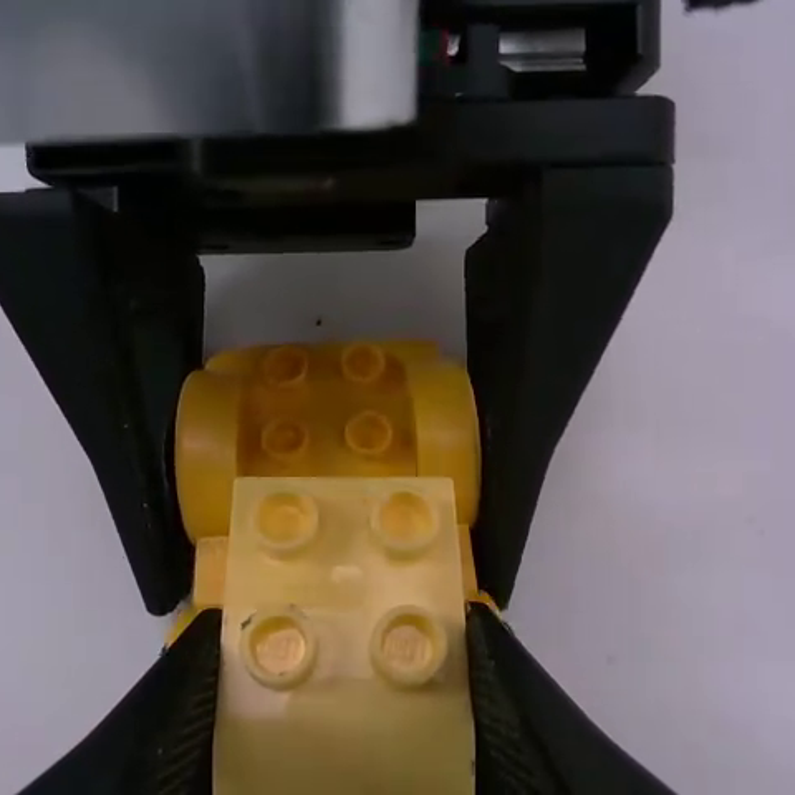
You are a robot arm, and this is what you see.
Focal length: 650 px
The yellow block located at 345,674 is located 1.5 centimeters from the end effector's fingertips.
